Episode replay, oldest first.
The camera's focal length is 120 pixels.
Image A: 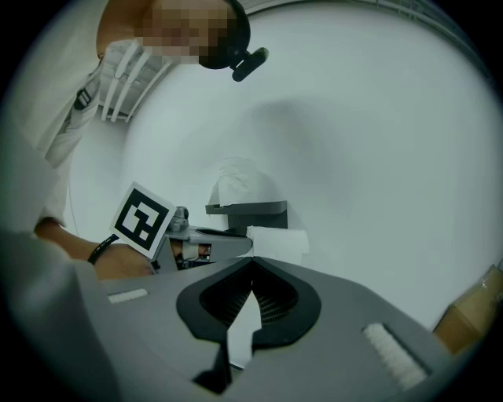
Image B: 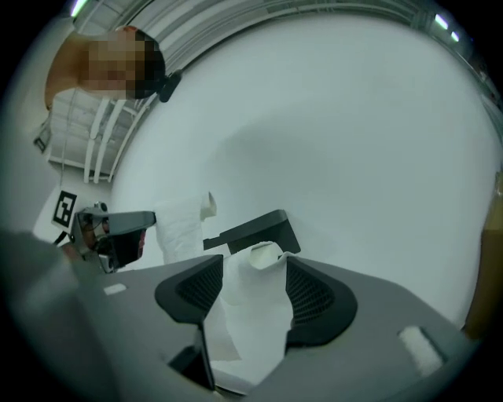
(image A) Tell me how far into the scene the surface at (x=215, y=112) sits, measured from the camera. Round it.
Roughly 15 inches.
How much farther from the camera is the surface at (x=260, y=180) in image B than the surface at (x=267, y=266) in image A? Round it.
8 inches.
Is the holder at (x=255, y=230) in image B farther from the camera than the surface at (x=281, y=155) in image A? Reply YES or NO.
NO.
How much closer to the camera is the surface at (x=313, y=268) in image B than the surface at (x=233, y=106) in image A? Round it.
11 inches.
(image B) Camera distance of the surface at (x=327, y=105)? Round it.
Roughly 10 inches.
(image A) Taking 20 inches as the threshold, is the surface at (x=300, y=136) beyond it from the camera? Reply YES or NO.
NO.
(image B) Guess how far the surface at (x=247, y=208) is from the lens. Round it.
Roughly 12 inches.
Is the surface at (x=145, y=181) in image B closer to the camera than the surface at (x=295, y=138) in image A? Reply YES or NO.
NO.
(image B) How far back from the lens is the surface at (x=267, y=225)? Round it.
Roughly 7 inches.
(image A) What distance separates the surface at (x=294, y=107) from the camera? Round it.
Roughly 10 inches.
